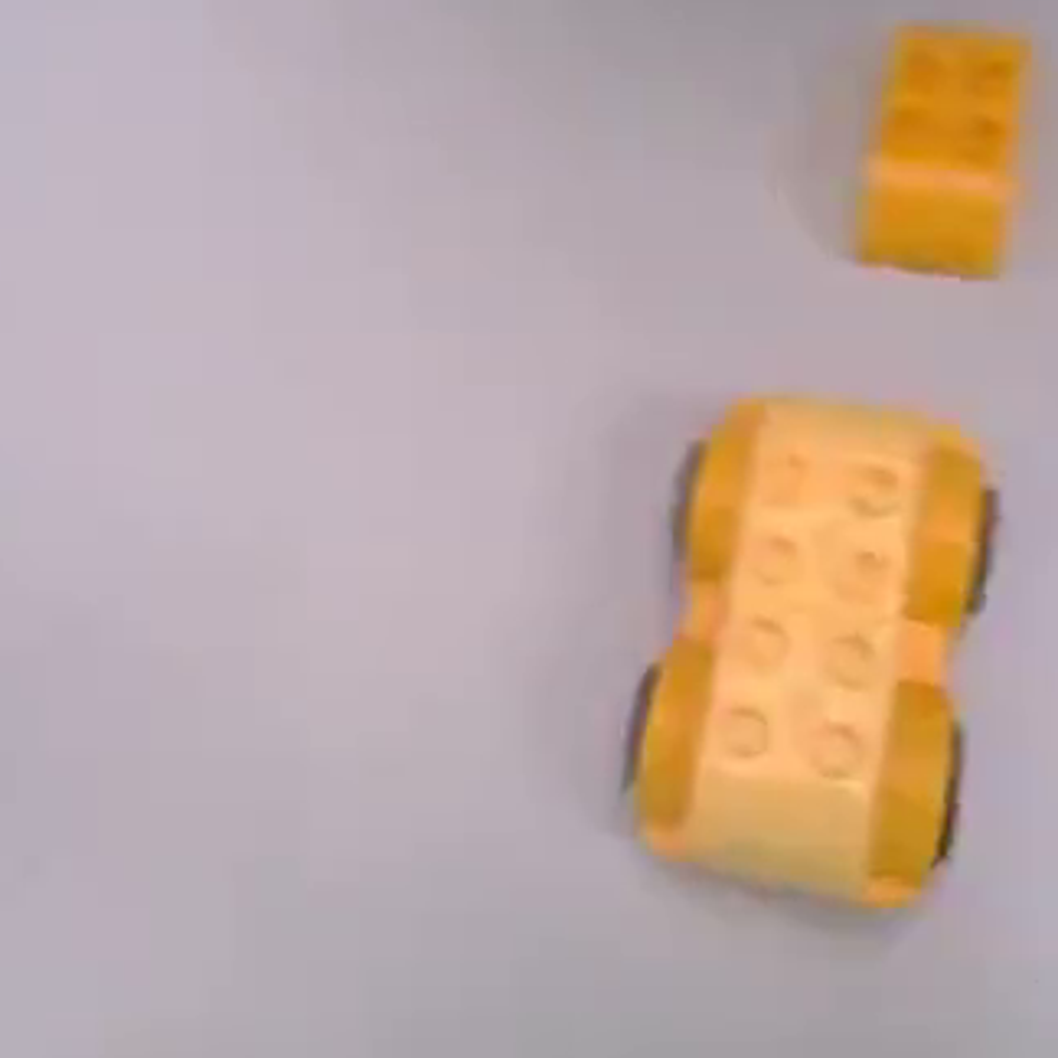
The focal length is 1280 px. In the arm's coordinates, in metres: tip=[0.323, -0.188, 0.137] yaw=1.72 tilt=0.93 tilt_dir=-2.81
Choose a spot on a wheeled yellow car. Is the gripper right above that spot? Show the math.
Wheeled yellow car: pixel (795, 726)
Where the gripper would land: (764, 955)
Gap right in the image ≈ 0.011 m
Gap up in the image ≈ 0.036 m
Image right, in the arm's axes = (cos(yaw), sin(yaw)) = (cos(1.72), sin(1.72)) = (-0.149, 0.989)
Image up, in the arm's axes = (-sin(yaw), cos(yaw)) = (-0.989, -0.149)
Move = gap right * image right + gap up * image up = 0.011 * (-0.149, 0.989) + 0.036 * (-0.989, -0.149) = (-0.037, 0.006) m
Target = tip + move = (0.323, -0.188) + (-0.037, 0.006) = (0.286, -0.182) m
Distance to move = sqrt((-0.037)^2 + 0.006^2) = 0.037 m
Lined up (within 0.02 m)? 0.037 >= 0.02, so no
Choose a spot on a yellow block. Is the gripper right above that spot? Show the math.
Yellow block: pixel (942, 164)
Where the gripper would land: (764, 955)
Gap right in the image ≈ 0.054 m
Gap up in the image ≈ 0.157 m
Image right, in the arm's axes = (cos(yaw), sin(yaw)) = (cos(1.72), sin(1.72)) = (-0.149, 0.989)
Image up, in the arm's axes = (-sin(yaw), cos(yaw)) = (-0.989, -0.149)
Move = gap right * image right + gap up * image up = 0.054 * (-0.149, 0.989) + 0.157 * (-0.989, -0.149) = (-0.163, 0.030) m
Target = tip + move = (0.323, -0.188) + (-0.163, 0.030) = (0.160, -0.158) m
Distance to move = sqrt((-0.163)^2 + 0.030^2) = 0.166 m
Lined up (within 0.02 m)? 0.166 >= 0.02, so no
